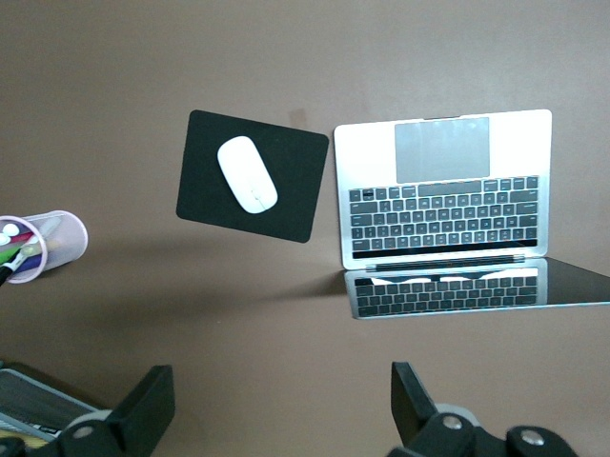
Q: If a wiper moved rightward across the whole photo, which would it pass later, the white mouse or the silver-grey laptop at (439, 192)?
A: the silver-grey laptop
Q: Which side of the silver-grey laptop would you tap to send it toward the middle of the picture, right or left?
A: right
